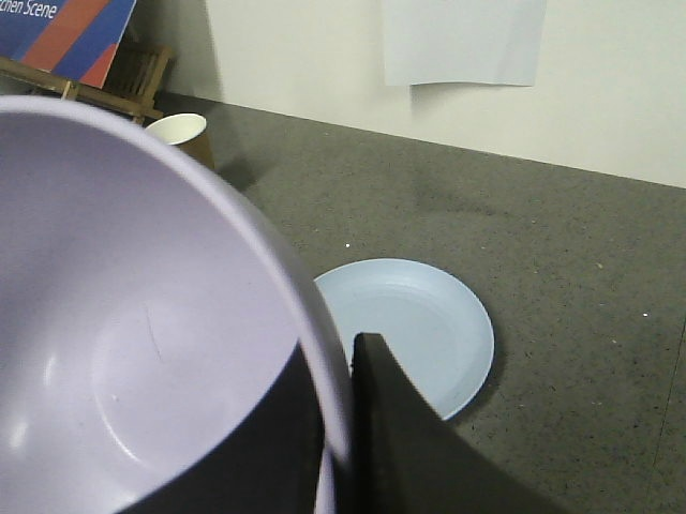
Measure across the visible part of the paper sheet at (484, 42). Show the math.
Physical size ≈ 20.3 cm
Edge pixels: (384, 42), (539, 42)
Size in pixels = 539 - 384 = 155 px
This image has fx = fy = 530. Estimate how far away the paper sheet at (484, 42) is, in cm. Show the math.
Depth = focal length * physical size / size in pixels = 530 * 20.3 / 155 = 69.4 cm
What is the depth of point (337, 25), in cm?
84.5
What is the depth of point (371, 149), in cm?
87.6
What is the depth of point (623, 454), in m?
0.440
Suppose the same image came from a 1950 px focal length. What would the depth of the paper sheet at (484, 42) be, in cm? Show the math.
Depth = focal length * physical size / size in pixels = 1950 * 20.3 / 155 = 255.4 cm
